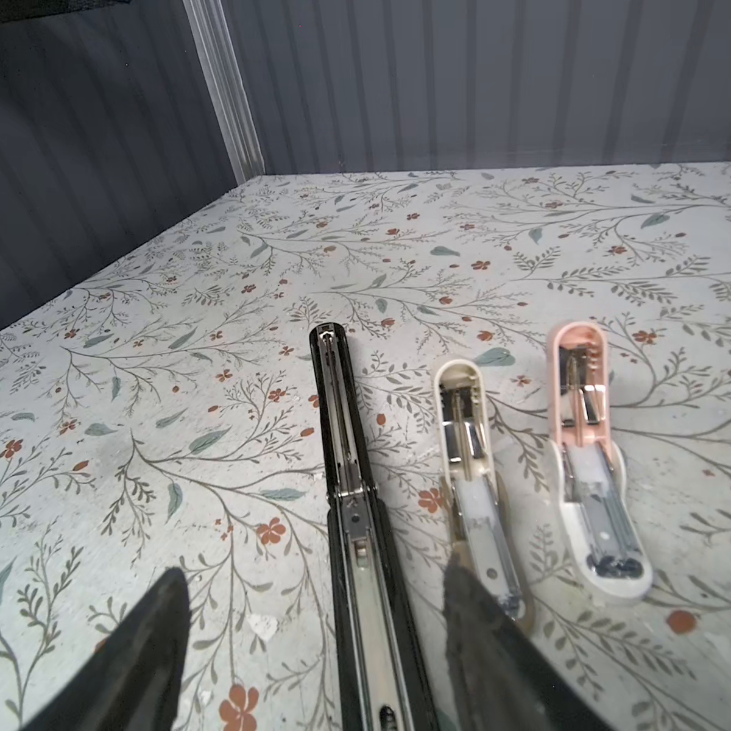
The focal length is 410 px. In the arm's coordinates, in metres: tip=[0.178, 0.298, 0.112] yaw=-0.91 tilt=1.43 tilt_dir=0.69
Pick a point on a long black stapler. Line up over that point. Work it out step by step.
Long black stapler: pixel (348, 482)
Going straight down, the gripper lands at: (365, 716)
Gap right in the picture ≈ 0.002 m
Gap up in the picture ≈ 0.089 m
Picture right, in the arm's axes = (cos(yaw), sin(yaw)) = (cos(-0.91), sin(-0.91)) = (0.614, -0.790)
Picture up, in the arm's axes = (-sin(yaw), cos(yaw)) = (0.790, 0.614)
Move = gap right × picture right + gap up × picture up = 0.002 × (0.614, -0.790) + 0.089 × (0.790, 0.614) = (0.072, 0.053) m
New position = tip + move = (0.178, 0.298) + (0.072, 0.053) = (0.250, 0.351) m
Length of the move = √(0.072² + 0.053²) = 0.089 m
Lined up before the move (within 0.02 m)? 0.089 ≥ 0.02, so no
